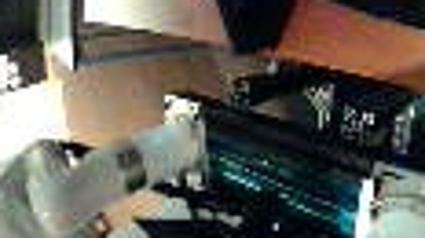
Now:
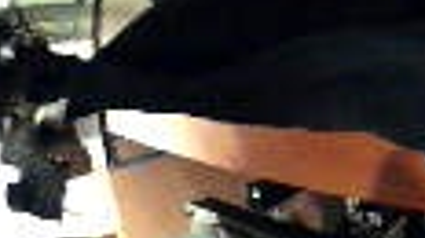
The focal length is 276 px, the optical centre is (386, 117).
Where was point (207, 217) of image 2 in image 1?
[186, 108]
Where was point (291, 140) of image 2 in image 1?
[320, 18]
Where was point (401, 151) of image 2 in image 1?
out of view
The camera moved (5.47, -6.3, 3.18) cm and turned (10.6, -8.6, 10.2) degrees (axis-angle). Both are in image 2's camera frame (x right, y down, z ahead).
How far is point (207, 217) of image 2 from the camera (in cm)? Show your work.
In image 1: (186, 108)
Lens distortion: too large to triangulate
Depth by eye ≈ 46.1 cm
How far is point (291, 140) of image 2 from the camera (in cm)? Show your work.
In image 1: (320, 18)
Lens distortion: too large to triangulate
Depth by eye ≈ 26.2 cm
